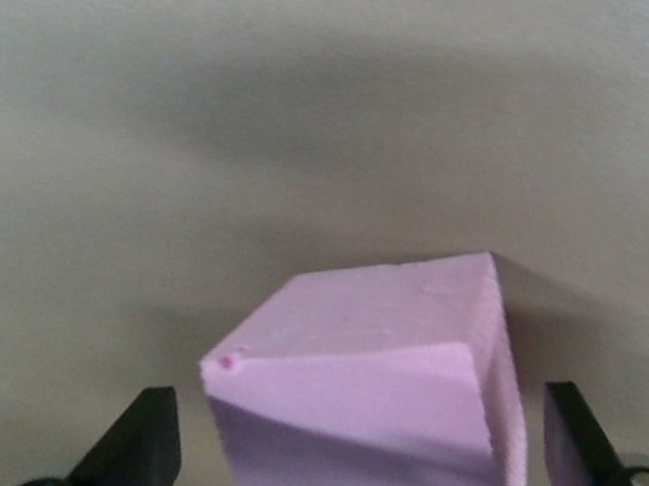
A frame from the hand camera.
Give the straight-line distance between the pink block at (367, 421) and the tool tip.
Something like 0.039 meters.
